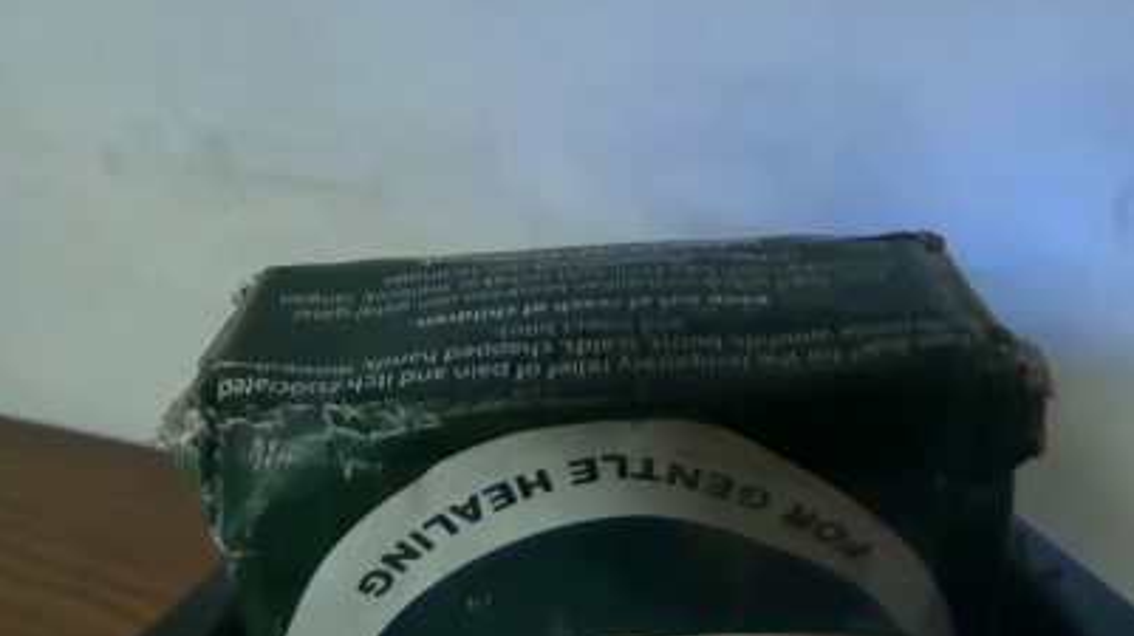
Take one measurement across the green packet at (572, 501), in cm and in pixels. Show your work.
True size ≈ 5.9 cm
Edge pixels: (206, 507), (1012, 494)
Size in pixels = √((1012 - 206)² + (507 - 494)²) = 806 px
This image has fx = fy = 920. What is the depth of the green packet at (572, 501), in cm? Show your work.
Depth = focal length · true size / size in pixels = 920 · 5.9 / 806 = 6.7 cm
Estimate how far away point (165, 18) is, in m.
0.21
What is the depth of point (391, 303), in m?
0.08
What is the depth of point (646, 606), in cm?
6.6
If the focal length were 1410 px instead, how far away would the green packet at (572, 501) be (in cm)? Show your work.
Depth = focal length · true size / size in pixels = 1410 · 5.9 / 806 = 10.3 cm
